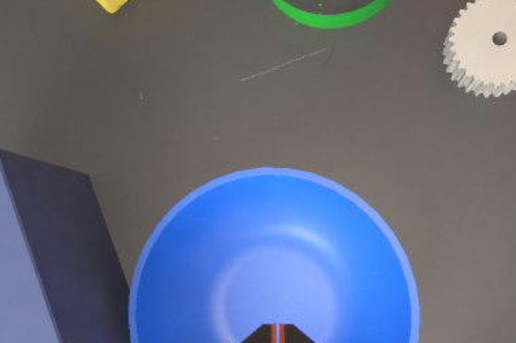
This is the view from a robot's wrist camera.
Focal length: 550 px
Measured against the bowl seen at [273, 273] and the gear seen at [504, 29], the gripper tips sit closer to the bowl.
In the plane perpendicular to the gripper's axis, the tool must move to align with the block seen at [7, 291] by 3.7 inches left and 0.1 inches up.
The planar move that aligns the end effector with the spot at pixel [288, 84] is 0.2 inches right and 2.7 inches up.
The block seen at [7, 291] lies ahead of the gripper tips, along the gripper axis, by 1.0 inches.
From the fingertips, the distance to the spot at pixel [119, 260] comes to 4.7 inches.
